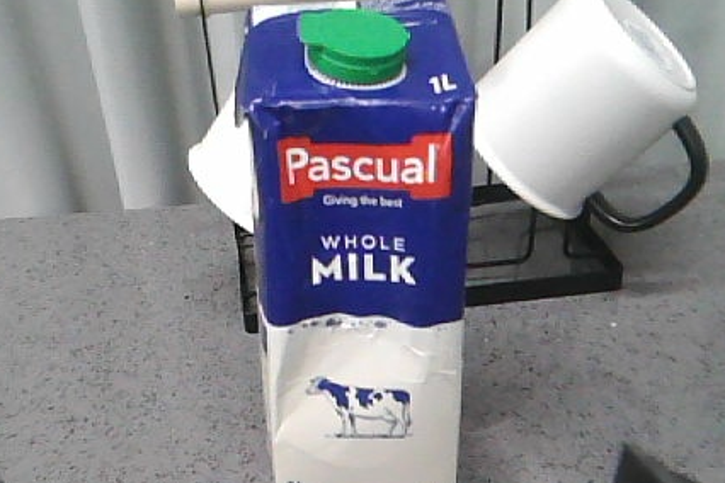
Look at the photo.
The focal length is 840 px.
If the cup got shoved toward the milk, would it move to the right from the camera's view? no
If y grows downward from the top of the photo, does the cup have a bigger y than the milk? no
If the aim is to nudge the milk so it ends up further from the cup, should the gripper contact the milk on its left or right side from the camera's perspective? right
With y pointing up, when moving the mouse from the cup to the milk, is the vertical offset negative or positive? negative
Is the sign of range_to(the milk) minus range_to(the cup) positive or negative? negative
